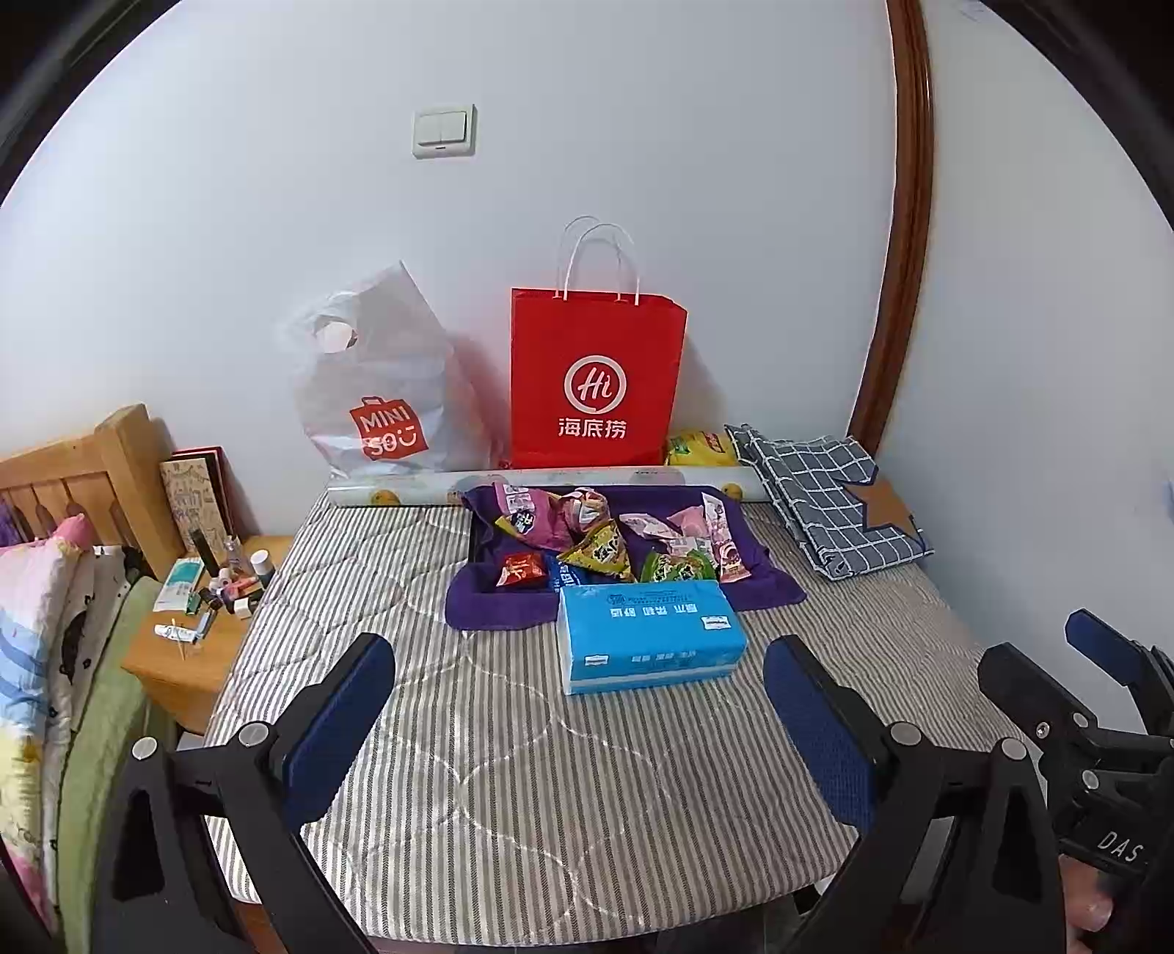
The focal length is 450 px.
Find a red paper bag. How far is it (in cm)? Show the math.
Position in the image: (593, 359)
Edge pixels: (511, 373), (677, 373)
Size in pixels = 677 - 511 = 166 px
Real size ~ 22.7 cm
Distance from the camera = focal length * real size / size in pixels = 450 * 22.7 / 166 = 61.5 cm
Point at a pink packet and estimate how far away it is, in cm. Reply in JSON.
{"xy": [731, 568], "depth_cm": 50.2}
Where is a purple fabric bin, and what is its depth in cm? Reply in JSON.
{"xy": [475, 604], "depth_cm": 41.3}
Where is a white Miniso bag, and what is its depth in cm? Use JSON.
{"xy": [385, 398], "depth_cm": 52.1}
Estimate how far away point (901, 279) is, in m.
0.593
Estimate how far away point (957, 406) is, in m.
0.548
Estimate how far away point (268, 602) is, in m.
0.416
